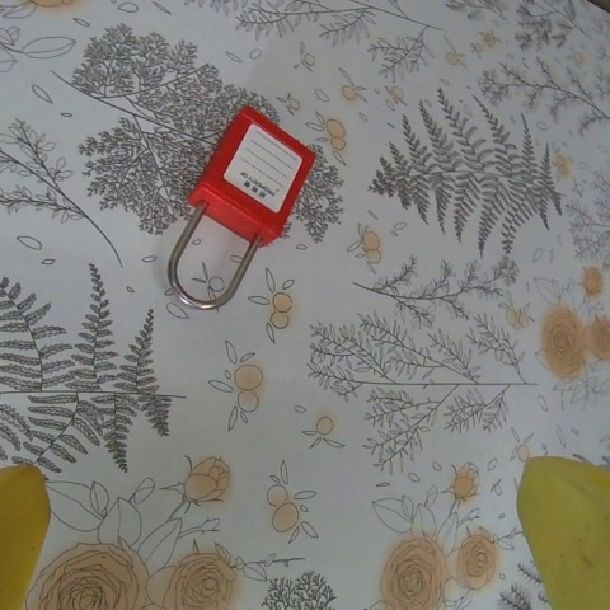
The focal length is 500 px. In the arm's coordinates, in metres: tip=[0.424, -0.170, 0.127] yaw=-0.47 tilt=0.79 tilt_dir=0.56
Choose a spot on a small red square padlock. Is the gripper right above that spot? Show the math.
Small red square padlock: at (257, 172)
Going straight down, the gripper lands at: (150, 448)
Error right in the picture ≈ 0.035 m
Error up in the picture ≈ 0.111 m
Picture right, in the arm's axes = (cos(yaw), sin(yaw)) = (cos(-0.47), sin(-0.47)) = (0.892, -0.453)
Picture up, in the arm's axes = (-sin(yaw), cos(yaw)) = (0.453, 0.892)
Move = error right * picture right + error up * picture up = 0.035 * (0.892, -0.453) + 0.111 * (0.453, 0.892) = (0.082, 0.083) m
Goal = tip + move = (0.424, -0.170) + (0.082, 0.083) = (0.506, -0.087) m
Length of the move = sqrt(0.082^2 + 0.083^2) = 0.117 m
Lined up (within 0.02 m)? 0.117 >= 0.02, so no
